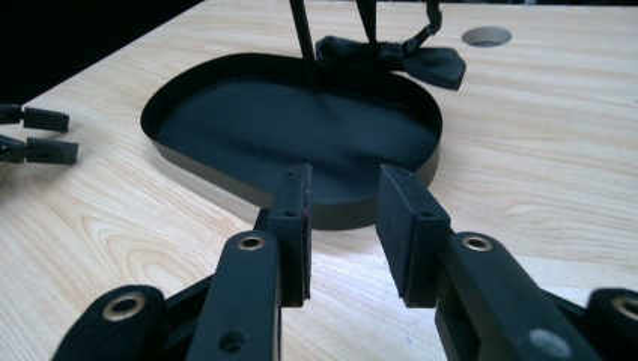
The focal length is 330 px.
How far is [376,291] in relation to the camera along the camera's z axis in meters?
0.19

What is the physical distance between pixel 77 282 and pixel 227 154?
14.7 cm

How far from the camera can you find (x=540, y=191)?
210 millimetres

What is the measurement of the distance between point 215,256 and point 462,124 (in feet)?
0.71

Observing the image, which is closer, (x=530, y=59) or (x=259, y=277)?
(x=259, y=277)

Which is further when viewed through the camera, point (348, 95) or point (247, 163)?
point (348, 95)

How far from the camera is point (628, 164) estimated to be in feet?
0.69

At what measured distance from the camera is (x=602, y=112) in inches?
9.73

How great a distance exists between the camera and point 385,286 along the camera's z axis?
0.19m

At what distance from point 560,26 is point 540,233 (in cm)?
27.4

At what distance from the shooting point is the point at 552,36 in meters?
0.33

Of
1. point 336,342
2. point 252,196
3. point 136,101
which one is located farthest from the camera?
point 136,101

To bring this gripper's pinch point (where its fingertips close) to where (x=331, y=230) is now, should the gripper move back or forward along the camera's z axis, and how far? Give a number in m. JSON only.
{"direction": "forward", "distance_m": 0.109}

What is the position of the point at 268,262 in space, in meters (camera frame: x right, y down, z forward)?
(-0.010, 0.016, 0.065)

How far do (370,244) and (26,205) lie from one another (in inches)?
12.77

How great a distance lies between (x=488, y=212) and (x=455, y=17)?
0.30 meters

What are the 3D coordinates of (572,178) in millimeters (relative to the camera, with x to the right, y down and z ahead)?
(166, -1, 212)

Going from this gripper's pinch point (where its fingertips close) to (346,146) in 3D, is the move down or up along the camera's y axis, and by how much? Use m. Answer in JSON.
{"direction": "up", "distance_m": 0.034}

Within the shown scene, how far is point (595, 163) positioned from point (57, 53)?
36.34 inches

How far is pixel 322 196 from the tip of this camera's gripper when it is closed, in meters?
0.13

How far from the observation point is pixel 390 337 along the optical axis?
16.9 centimetres

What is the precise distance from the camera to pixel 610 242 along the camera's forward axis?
0.590 feet

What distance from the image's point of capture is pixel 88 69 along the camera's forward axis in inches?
20.31

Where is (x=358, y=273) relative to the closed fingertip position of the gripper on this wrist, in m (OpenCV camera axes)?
(0.015, 0.049, 0.085)

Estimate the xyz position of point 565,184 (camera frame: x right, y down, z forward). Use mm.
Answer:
(160, 3, 210)

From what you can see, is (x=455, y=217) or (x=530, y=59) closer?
(x=455, y=217)

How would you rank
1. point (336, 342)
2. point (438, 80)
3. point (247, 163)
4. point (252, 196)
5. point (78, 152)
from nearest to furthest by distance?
point (336, 342) < point (438, 80) < point (252, 196) < point (247, 163) < point (78, 152)
